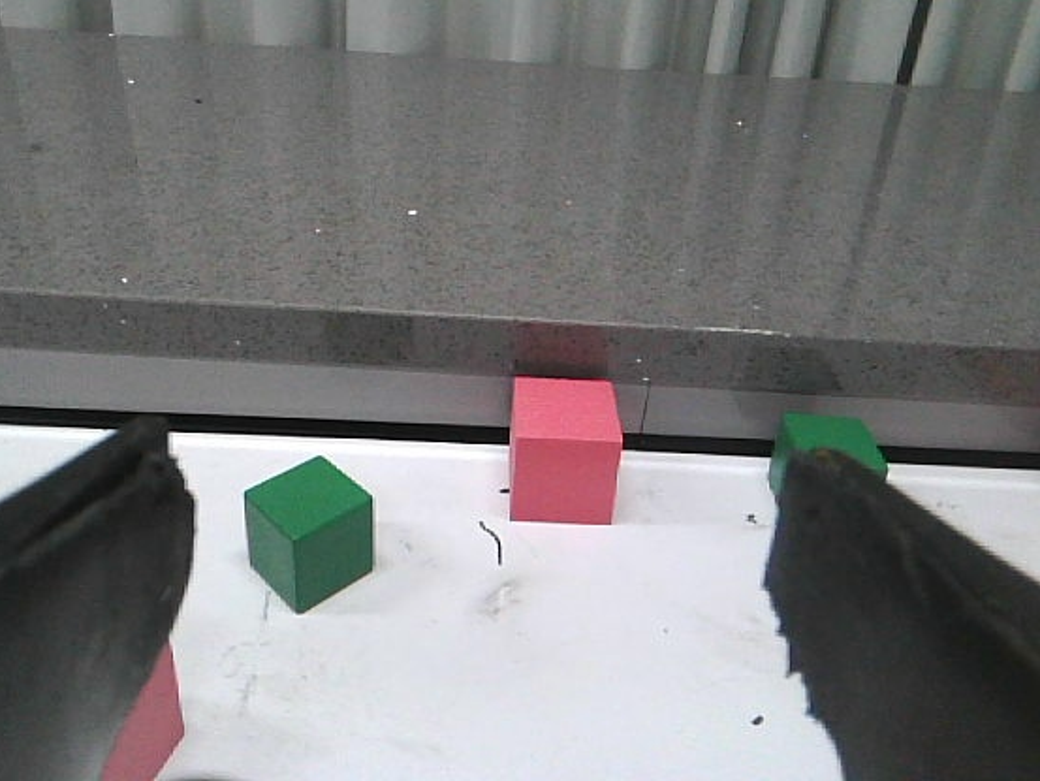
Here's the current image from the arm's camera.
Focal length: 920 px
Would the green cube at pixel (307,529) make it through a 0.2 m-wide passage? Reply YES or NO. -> YES
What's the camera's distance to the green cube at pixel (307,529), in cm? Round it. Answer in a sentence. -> From the viewpoint of this photo, the green cube at pixel (307,529) is 45 cm away.
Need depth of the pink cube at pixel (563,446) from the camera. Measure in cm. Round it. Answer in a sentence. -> The camera is separated from the pink cube at pixel (563,446) by 51 cm.
